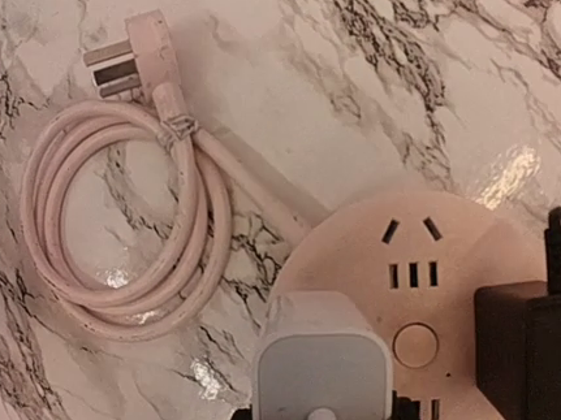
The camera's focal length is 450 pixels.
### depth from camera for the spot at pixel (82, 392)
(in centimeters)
18 cm

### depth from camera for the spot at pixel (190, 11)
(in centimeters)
19 cm

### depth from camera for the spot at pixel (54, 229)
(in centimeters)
19 cm

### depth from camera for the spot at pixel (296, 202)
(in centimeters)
18 cm

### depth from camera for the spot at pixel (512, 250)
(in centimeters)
13 cm

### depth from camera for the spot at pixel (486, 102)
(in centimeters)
17 cm

